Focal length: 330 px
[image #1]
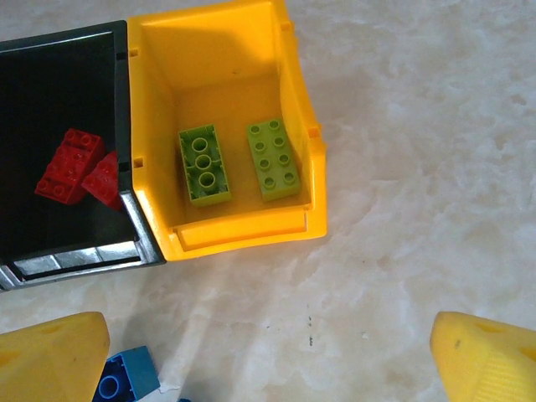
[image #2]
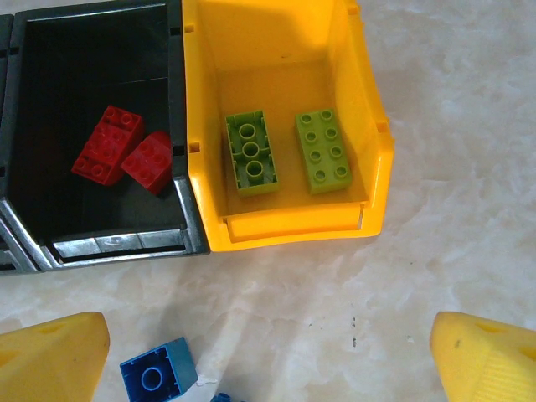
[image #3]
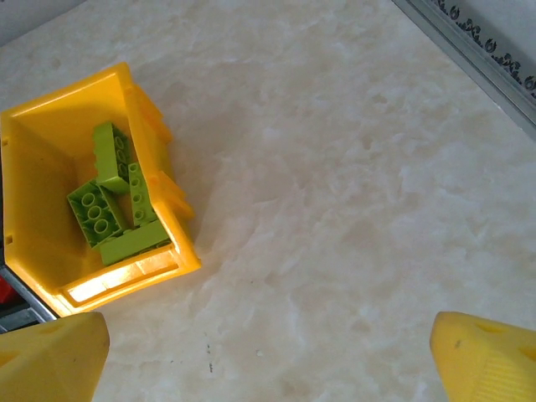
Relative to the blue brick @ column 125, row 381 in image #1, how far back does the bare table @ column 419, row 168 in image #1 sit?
about 0.068 m
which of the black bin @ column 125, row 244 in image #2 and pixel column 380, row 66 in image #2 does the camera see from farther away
pixel column 380, row 66 in image #2
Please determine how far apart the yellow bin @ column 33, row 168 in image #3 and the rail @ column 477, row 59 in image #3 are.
about 0.447 m
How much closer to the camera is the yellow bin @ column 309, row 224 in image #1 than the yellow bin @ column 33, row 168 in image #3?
0.047 m
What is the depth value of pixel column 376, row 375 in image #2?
about 0.232 m
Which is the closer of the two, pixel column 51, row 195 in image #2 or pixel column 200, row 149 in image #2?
pixel column 200, row 149 in image #2
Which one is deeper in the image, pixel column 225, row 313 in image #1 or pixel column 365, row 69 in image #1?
pixel column 365, row 69 in image #1
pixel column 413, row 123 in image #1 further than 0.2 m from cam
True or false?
true
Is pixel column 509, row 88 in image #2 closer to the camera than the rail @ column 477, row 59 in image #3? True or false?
true
